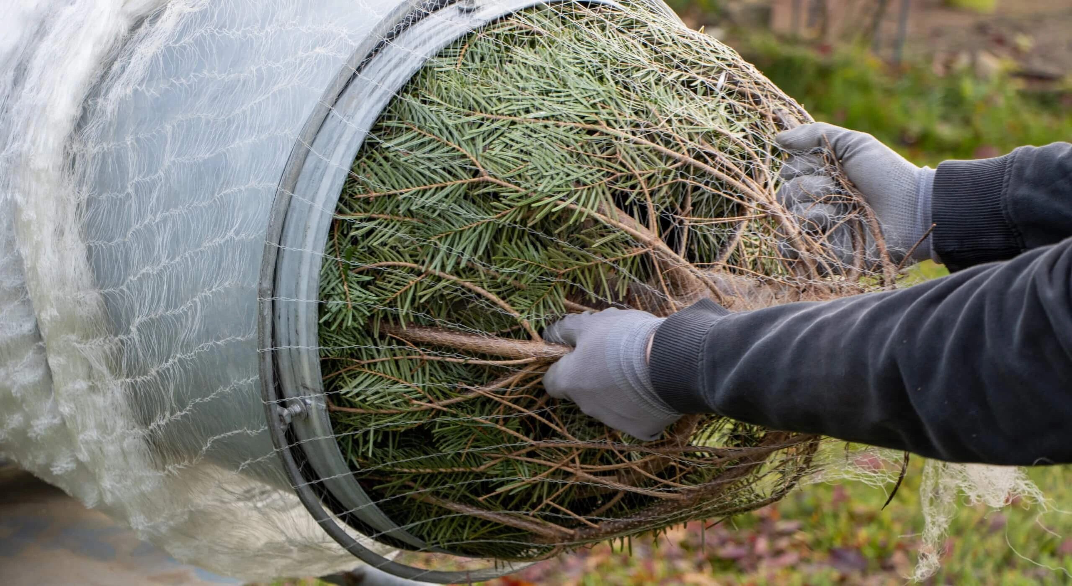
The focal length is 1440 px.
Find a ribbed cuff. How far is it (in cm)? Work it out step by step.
Position in the image: (972, 213)
Edge pixels: (971, 161), (972, 265)
Size in pixels = sqrt((972 - 971)^2 + (265 - 161)^2) = 104 px
True size ≈ 8.0 cm
Distance = focal length * true size / size in pixels = 1440 * 8.0 / 104 = 110.8 cm
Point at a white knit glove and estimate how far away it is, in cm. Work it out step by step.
Position in the image: (872, 181)
Edge pixels: (775, 140), (928, 228)
Size in pixels = sqrt((928 - 775)^2 + (228 - 140)^2) = 177 px
True size ≈ 13.8 cm
Distance = focal length * true size / size in pixels = 1440 * 13.8 / 177 = 112.3 cm
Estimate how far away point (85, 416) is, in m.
1.14
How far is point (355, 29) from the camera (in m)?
1.07
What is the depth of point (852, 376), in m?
0.94
